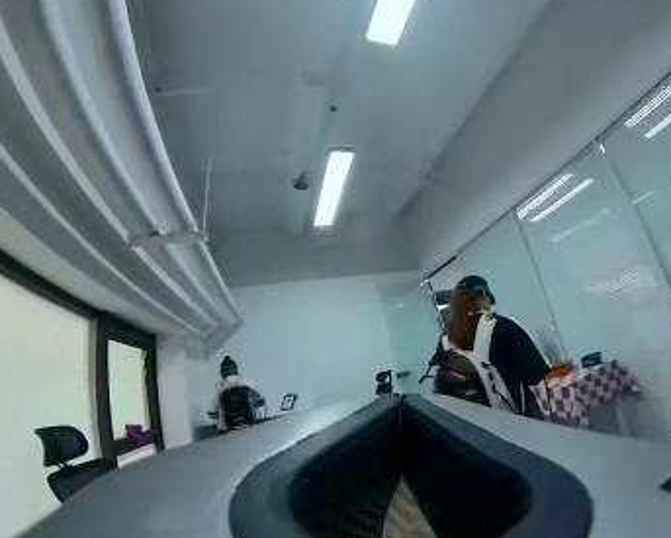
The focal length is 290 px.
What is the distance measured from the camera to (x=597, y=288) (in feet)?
5.644

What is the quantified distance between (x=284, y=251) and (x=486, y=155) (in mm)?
2830

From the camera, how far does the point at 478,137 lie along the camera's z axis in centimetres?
267.6

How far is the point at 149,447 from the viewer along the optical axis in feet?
6.921

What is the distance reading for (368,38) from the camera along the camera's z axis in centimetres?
131.3

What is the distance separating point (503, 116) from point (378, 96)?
4.004ft

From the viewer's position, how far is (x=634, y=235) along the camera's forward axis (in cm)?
138.8

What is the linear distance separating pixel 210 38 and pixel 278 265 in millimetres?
2824

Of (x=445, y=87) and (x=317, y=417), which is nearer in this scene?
(x=317, y=417)

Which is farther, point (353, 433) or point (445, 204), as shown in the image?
point (445, 204)

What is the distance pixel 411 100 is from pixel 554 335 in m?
2.510

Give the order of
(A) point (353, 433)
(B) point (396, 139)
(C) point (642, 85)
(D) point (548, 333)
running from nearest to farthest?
(A) point (353, 433) → (C) point (642, 85) → (D) point (548, 333) → (B) point (396, 139)

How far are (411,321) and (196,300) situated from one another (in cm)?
272.9

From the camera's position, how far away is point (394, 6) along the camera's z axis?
3.740ft

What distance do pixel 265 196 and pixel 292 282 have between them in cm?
119.6

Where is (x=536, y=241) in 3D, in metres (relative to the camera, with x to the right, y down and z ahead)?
(1.810, -0.238, 2.276)

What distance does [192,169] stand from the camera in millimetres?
2708

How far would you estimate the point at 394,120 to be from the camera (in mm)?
2561

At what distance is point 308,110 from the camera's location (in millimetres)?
2333

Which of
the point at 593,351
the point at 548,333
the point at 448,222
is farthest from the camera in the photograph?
the point at 448,222

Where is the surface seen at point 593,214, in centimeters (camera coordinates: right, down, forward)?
(193.1, -40.5, 168.9)

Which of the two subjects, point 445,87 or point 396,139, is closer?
point 445,87

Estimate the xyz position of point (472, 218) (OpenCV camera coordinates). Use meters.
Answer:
(1.517, -0.569, 3.027)
